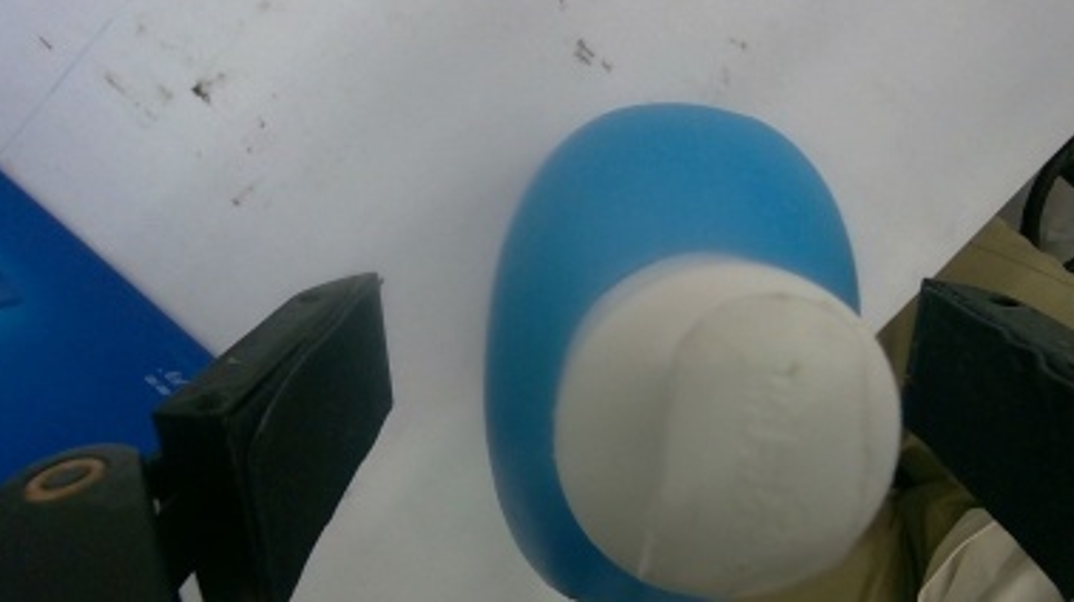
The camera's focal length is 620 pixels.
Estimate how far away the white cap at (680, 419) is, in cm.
5.1
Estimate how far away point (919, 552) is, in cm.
41.0
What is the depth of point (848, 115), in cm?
24.0
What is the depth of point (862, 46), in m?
0.24
